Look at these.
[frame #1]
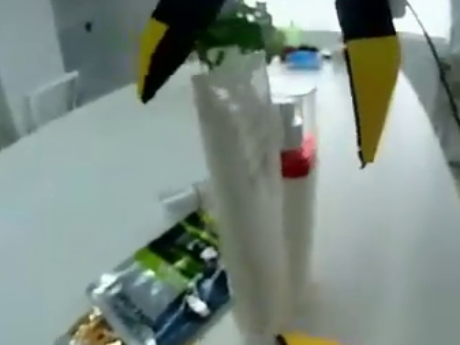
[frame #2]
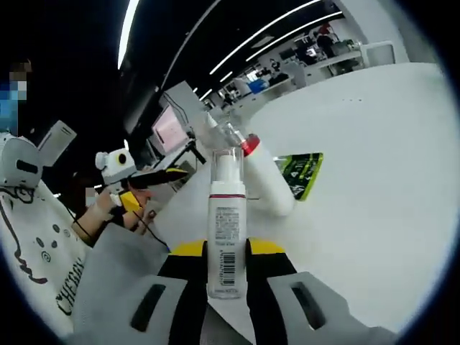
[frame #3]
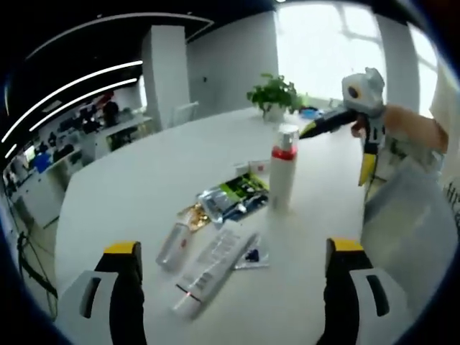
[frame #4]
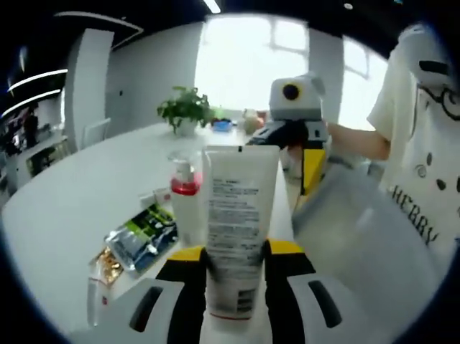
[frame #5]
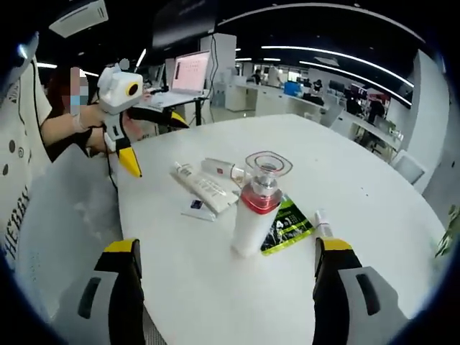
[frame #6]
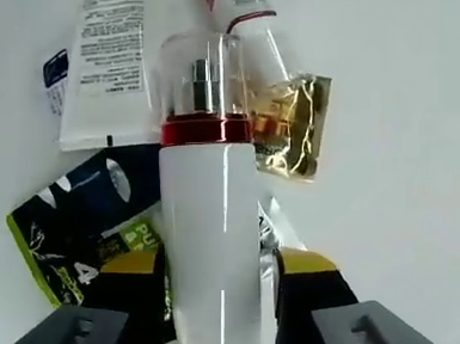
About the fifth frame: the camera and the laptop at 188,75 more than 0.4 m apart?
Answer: Yes
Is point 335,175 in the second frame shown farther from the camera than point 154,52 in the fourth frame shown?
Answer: No
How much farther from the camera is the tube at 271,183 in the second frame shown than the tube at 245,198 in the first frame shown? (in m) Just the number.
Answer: 0.076
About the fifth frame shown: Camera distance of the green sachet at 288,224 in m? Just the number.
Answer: 0.265
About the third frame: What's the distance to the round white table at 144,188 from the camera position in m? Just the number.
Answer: 0.400
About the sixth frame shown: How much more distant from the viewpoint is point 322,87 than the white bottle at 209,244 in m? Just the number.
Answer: 0.051
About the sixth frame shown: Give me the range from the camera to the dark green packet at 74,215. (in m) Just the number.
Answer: 0.124
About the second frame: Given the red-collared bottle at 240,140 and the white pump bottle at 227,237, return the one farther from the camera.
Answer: red-collared bottle
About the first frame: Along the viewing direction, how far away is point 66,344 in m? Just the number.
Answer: 0.187
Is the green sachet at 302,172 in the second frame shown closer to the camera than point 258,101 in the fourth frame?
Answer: Yes
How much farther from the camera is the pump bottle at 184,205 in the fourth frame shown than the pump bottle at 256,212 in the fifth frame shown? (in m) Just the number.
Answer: 0.045
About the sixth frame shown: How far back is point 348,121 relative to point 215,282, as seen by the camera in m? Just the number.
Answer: 0.059
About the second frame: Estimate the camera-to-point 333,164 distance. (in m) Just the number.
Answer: 0.227
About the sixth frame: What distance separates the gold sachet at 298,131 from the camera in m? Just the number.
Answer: 0.139
